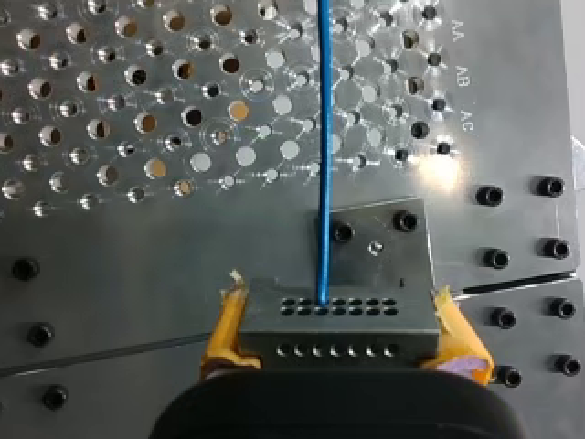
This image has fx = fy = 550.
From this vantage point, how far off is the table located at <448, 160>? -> From where the picture was taken, the table located at <448, 160> is about 25.2 cm away.
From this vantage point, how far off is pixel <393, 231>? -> Pixel <393, 231> has a depth from the camera of 24.9 cm.
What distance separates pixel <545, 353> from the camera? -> Looking through the camera, pixel <545, 353> is about 26.5 cm away.
